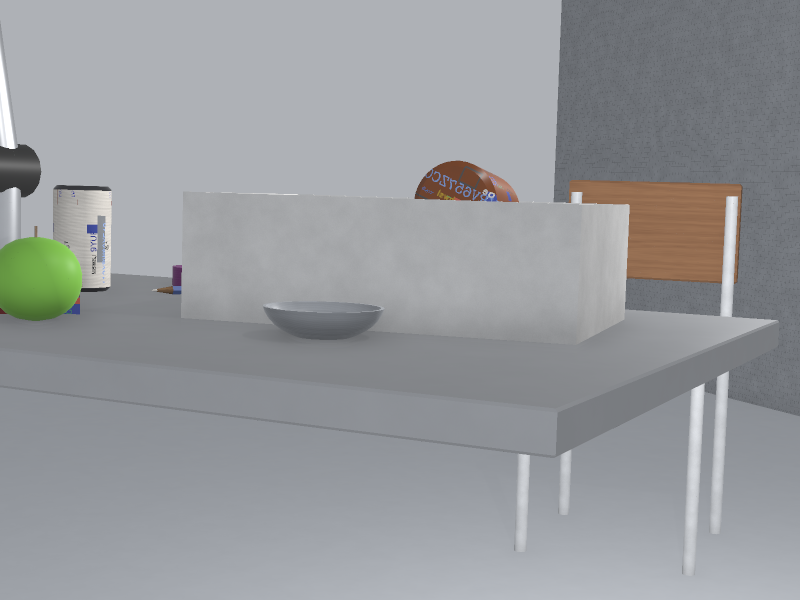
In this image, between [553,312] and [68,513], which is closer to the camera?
[553,312]

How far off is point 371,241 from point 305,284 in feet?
0.25

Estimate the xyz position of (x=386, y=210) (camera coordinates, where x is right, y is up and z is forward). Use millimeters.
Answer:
(-12, 80, 1134)

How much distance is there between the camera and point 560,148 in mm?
6523

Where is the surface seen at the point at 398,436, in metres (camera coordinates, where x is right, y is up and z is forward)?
(-0.001, -0.086, 0.803)

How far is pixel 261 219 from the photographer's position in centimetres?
117.4

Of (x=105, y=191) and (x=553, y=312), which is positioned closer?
(x=553, y=312)

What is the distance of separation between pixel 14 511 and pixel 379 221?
2.25m

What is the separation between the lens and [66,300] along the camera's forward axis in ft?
3.71

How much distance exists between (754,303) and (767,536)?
2161 mm

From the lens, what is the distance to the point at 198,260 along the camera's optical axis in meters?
1.20

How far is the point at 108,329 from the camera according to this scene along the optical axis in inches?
43.10

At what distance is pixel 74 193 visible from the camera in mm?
1449

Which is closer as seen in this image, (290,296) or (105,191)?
(290,296)

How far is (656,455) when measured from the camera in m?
4.03

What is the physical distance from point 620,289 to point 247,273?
384 mm

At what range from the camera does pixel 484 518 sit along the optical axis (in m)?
3.17
